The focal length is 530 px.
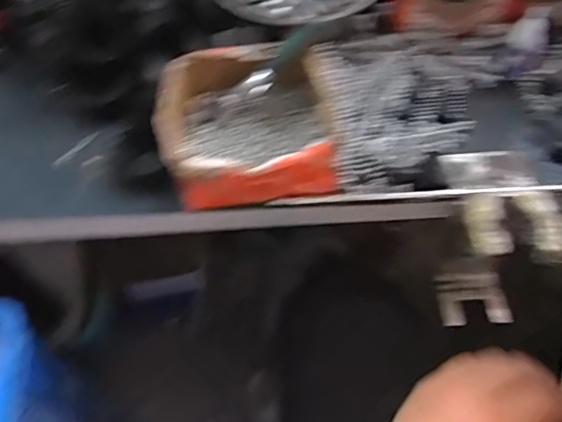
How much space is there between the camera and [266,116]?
559 millimetres

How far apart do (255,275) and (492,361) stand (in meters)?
0.605

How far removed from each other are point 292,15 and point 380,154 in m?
0.186

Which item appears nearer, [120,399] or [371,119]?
[371,119]

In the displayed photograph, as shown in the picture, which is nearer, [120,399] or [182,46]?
[182,46]

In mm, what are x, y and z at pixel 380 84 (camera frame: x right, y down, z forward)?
(104, -133, 557)

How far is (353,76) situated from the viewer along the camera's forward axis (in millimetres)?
547

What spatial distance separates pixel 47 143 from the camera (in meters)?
0.598

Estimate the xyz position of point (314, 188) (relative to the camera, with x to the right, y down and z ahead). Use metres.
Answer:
(0.032, -0.022, 0.497)

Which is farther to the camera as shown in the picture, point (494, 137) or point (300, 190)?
point (494, 137)

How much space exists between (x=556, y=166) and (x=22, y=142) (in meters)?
0.565

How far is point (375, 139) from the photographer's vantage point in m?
0.533

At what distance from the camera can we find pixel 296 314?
0.595 m

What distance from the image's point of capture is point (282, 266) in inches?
35.75

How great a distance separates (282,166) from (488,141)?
23.5 centimetres

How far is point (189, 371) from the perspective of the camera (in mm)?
896

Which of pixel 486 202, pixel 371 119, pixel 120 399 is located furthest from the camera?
pixel 120 399

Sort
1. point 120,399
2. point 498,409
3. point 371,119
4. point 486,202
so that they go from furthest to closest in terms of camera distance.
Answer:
1. point 120,399
2. point 371,119
3. point 486,202
4. point 498,409

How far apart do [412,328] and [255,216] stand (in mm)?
209

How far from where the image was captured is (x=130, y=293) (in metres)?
0.911

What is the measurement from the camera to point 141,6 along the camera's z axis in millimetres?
596

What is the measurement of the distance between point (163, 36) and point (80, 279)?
0.464m

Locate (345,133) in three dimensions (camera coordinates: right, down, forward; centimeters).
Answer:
(6.4, -7.7, 52.8)
